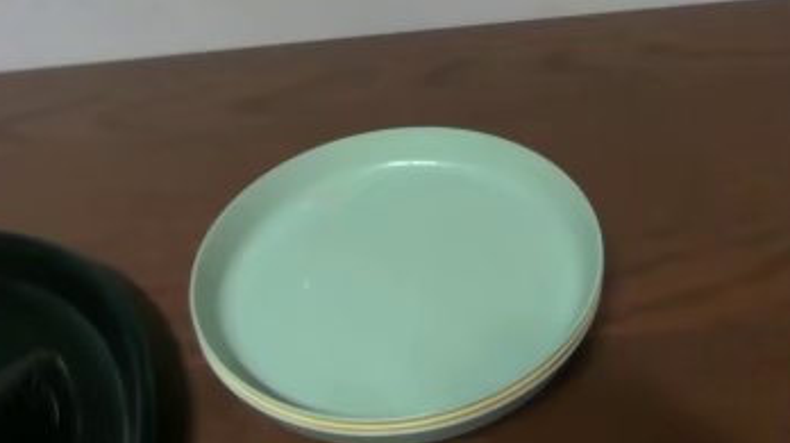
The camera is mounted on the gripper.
Q: Can the hand, opened 9 in, get around the plate at 396,271?
A) No
B) Yes
A: B)
Q: Give the depth of the plate at 396,271 relative to the camera.
A) 7.0 in
B) 51.7 in
C) 26.5 in
D) 13.6 in
A: D)
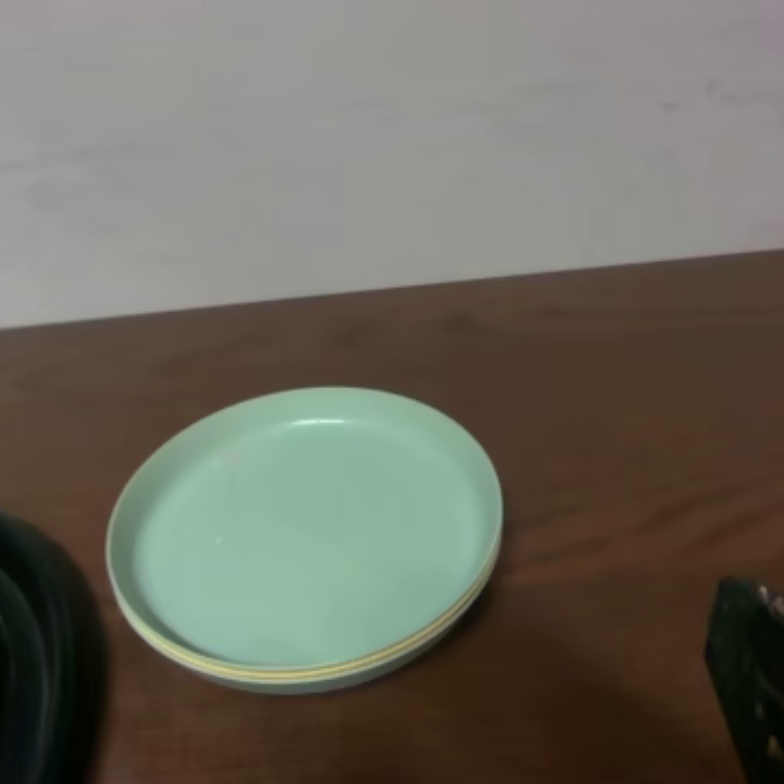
Q: Give the depth of the plate at 303,532 relative to the camera.
A) 13.5 in
B) 28.7 in
A: A)
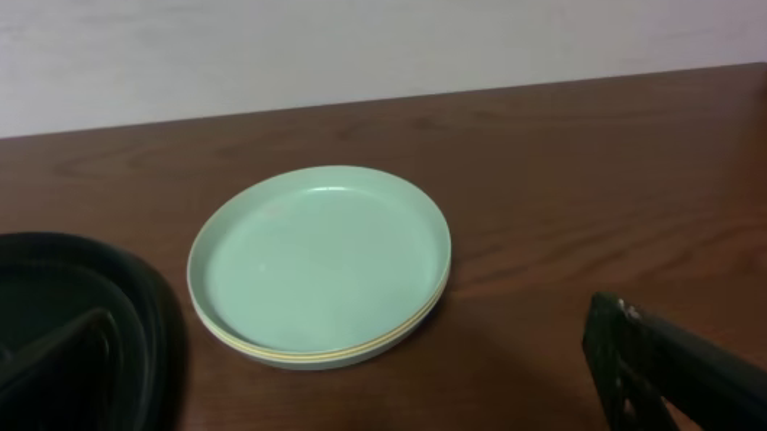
Q: Give the depth of the plate at 321,251 relative to the camera.
A) 13.8 in
B) 20.5 in
A: A)
